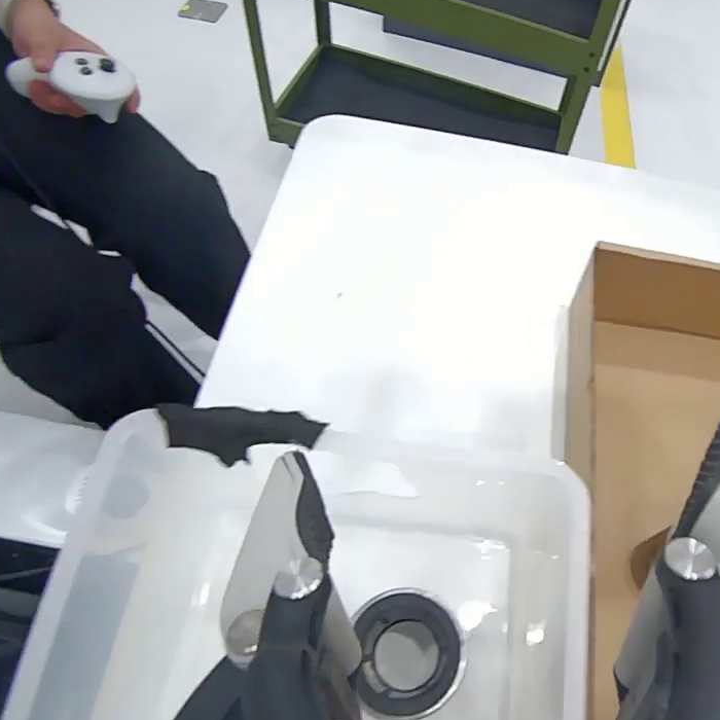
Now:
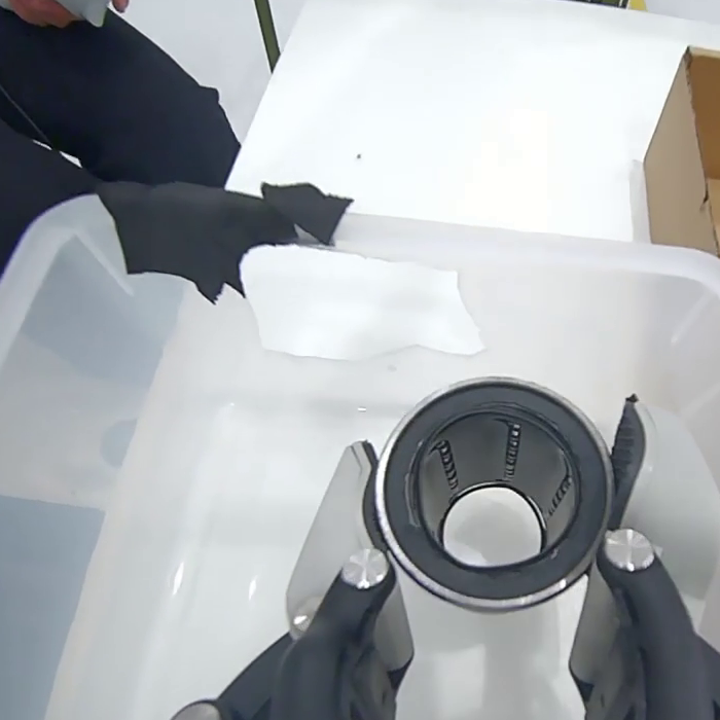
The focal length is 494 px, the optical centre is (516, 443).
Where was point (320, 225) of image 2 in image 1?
[305, 437]
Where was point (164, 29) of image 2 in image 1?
[162, 63]
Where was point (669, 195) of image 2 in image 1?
[577, 356]
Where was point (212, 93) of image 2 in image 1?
[212, 179]
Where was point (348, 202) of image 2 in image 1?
[324, 425]
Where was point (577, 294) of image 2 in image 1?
[479, 477]
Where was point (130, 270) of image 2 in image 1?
[171, 445]
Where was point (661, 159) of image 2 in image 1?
[577, 320]
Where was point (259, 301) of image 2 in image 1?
[260, 466]
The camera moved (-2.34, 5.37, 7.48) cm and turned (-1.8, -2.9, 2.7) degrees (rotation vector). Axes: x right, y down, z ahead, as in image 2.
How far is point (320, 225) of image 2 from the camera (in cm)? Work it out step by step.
Match in image 1: (305, 437)
Lens distortion: small
With the camera's turn undone = (305, 437) rotated by (1.8, 2.9, -2.7) degrees = (333, 431)
Shift in y = 431 - 225 = 206 px
Pixels from centre = 431 - 443 = -12 px
Depth = (focal length * move down - pixels from centre * move ahead) / shift = (494 * 5.37 - (-12) * 7.48) / 206 = (2652.78 - (-89.76)) / 206 = 2742.54 / 206 = 13.3 cm
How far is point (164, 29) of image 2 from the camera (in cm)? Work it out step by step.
Match in image 1: (162, 63)
Lens distortion: too large to triangulate
Depth ~ 119.8 cm
